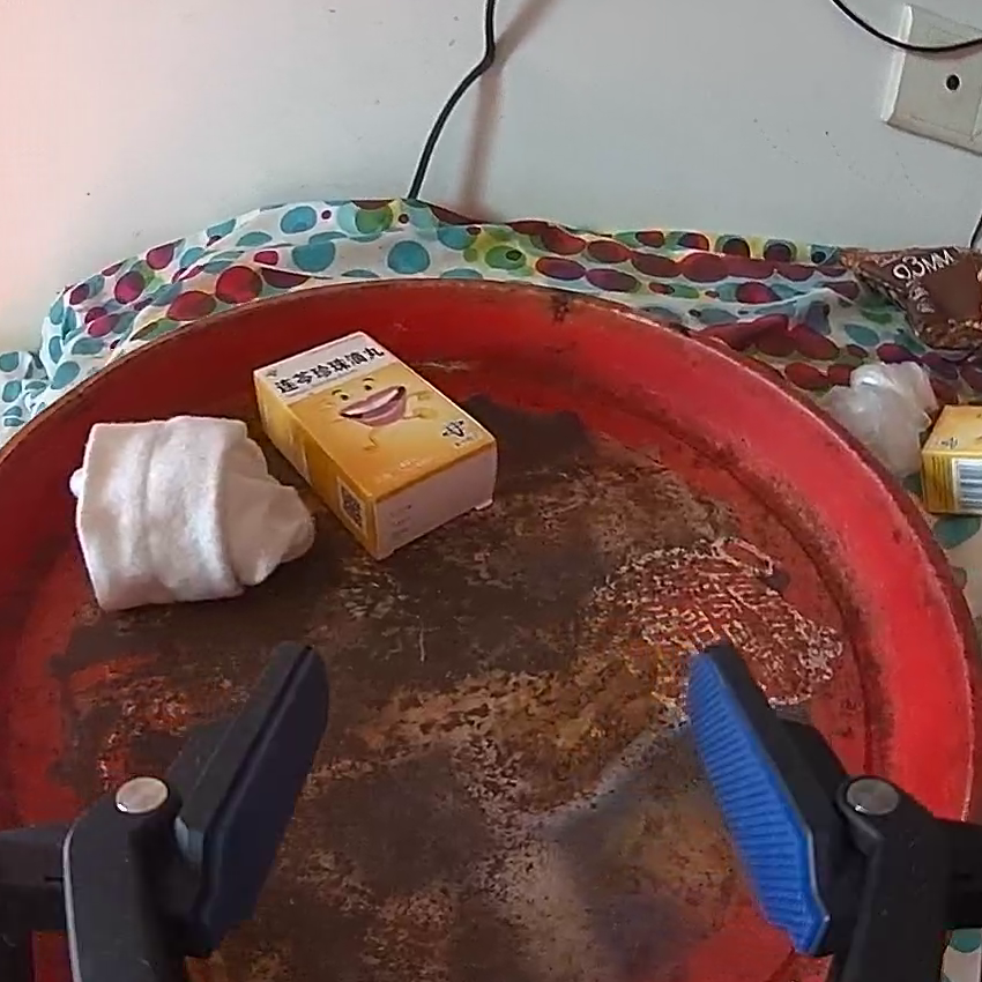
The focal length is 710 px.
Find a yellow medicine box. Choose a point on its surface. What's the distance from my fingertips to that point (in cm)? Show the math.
Where the fingertips would meet: at (505, 641), depth ~ 13.1 cm
Yellow medicine box: at (380, 440), depth ~ 23.2 cm
Ahead = object depth - fingertip depth = 23.2 - 13.1 = 10.1 cm
Right of the fingertips ~ -4.1 cm
Down from the fingertips ~ -4.0 cm
Total distance = sqrt(ahead**2 + right**2 + down**2) = sqrt(10.1**2 + (-4.1)**2 + (-4.0)**2) = 11.6 cm
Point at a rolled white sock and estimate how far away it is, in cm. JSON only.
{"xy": [180, 506], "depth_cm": 18.6}
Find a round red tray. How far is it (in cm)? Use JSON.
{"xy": [921, 545], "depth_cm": 19.9}
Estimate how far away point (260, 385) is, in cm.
25.3
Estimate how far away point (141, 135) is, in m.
0.420
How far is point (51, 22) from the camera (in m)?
0.357
